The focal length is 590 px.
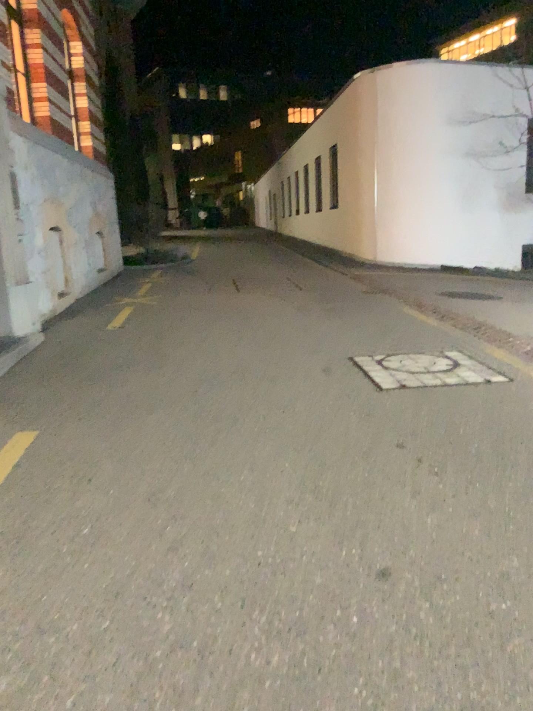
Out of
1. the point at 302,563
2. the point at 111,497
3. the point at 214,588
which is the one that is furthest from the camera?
the point at 111,497

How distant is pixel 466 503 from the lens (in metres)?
2.90

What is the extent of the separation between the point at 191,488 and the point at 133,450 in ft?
2.34

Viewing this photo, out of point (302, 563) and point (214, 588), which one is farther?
point (302, 563)

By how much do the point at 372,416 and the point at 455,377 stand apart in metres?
0.99

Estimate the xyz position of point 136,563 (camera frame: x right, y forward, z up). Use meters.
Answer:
(-0.54, 2.45, -0.90)

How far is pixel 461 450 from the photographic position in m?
3.52

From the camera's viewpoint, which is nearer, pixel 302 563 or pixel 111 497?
pixel 302 563

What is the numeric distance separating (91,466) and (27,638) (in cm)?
143

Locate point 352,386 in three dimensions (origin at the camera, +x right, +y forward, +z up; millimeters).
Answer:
(706, 4781, -311)

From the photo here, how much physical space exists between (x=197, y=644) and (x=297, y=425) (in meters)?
2.14

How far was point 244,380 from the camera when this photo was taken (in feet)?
16.4

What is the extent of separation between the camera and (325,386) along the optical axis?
4805mm

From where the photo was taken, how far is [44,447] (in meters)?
3.73

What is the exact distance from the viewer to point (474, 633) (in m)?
2.04

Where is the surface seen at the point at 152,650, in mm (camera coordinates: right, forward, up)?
(-373, 1958, -1001)

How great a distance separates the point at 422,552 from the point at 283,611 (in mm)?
695

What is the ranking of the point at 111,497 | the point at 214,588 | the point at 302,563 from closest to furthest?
the point at 214,588 < the point at 302,563 < the point at 111,497

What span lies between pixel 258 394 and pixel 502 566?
8.32 ft

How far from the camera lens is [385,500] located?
116 inches

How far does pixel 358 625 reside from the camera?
82.2 inches

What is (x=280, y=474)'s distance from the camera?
3.26m
